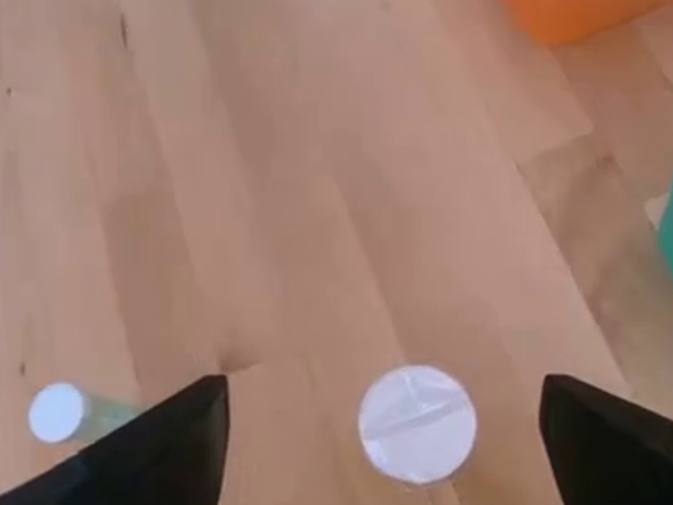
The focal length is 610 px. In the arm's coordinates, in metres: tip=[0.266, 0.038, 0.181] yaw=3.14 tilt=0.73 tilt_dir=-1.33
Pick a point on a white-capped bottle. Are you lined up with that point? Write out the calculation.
White-capped bottle: pixel (417, 422)
Going straight down, the gripper lands at: (430, 462)
Gap right in the picture ≈ -0.004 m
Gap up in the picture ≈ 0.015 m
Picture right, in the arm's axes = (cos(yaw), sin(yaw)) = (cos(3.14), sin(3.14)) = (-1.000, 0.002)
Picture up, in the arm's axes = (-sin(yaw), cos(yaw)) = (-0.002, -1.000)
Move = gap right · picture right + gap up · picture up = -0.004 · (-1.000, 0.002) + 0.015 · (-0.002, -1.000) = (0.004, -0.015) m
Target = tip + move = (0.266, 0.038) + (0.004, -0.015) = (0.270, 0.023) m
Length of the move = √(0.004² + (-0.015)²) = 0.016 m
Lined up (within 0.02 m)? 0.016 < 0.02, so yes
